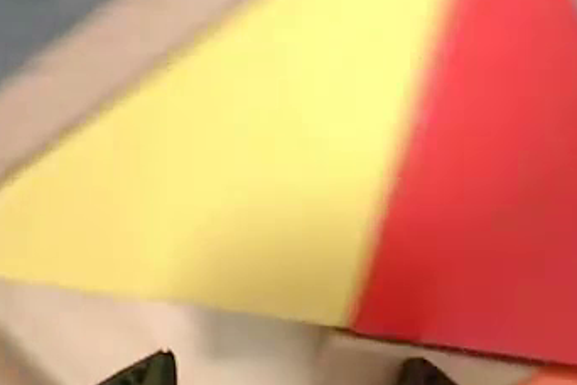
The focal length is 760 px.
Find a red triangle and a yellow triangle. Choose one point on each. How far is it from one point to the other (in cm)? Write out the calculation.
Red triangle: pixel (533, 240), depth: about 11.3 cm
Yellow triangle: pixel (226, 186), depth: about 11.1 cm
Difference in the image plane: about 4.6 cm
Depth difference = 11.3 - 11.1 = 0.2 cm
Total distance = sqrt(difference in the image plane^2 + depth difference^2) = sqrt(4.6^2 + 0.2^2) = 4.6 cm
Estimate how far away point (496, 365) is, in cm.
12.3
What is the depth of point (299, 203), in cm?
11.1
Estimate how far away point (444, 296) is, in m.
0.12
